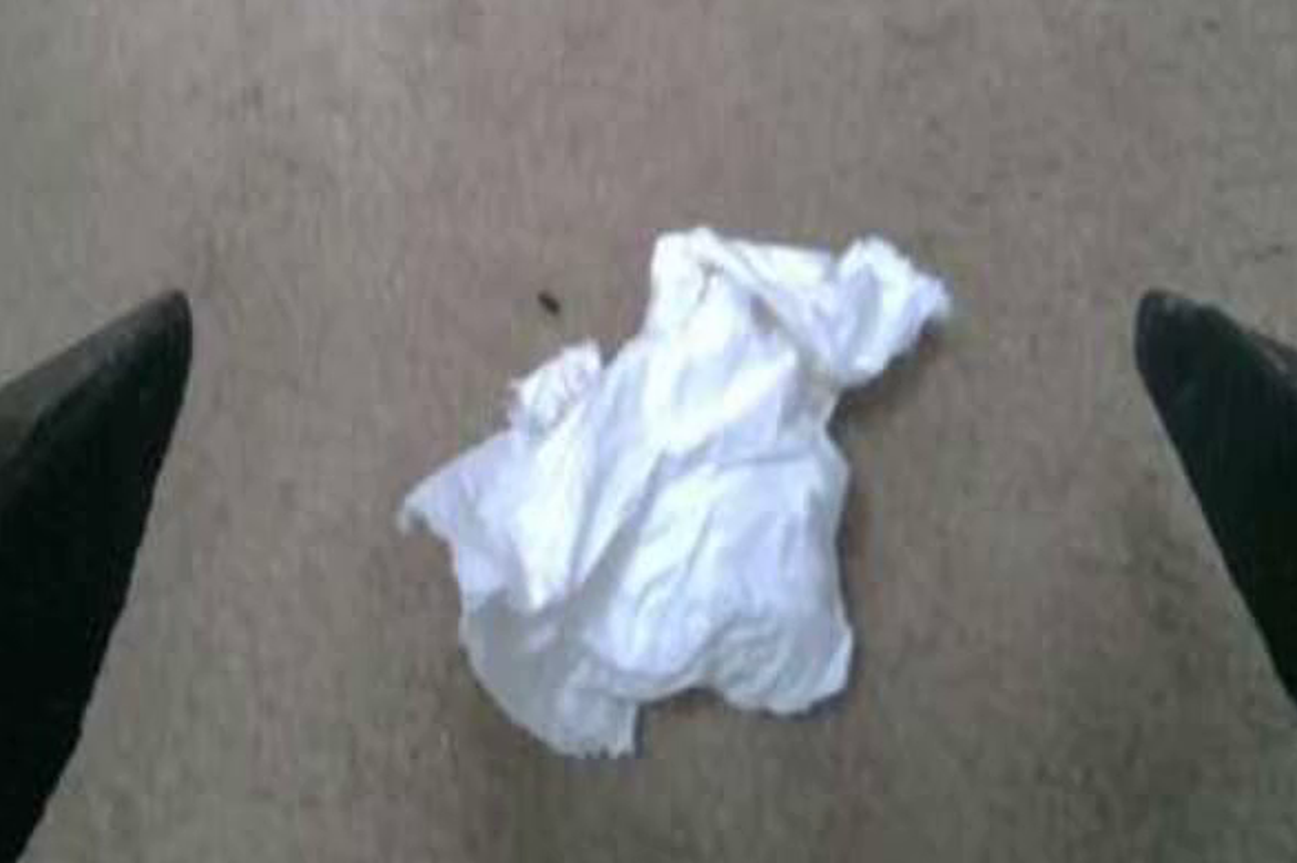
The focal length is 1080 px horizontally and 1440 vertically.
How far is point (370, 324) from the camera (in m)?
0.178
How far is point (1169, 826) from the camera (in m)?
0.154
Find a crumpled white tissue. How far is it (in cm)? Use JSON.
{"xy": [689, 485], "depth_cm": 15.2}
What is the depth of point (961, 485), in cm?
16.7
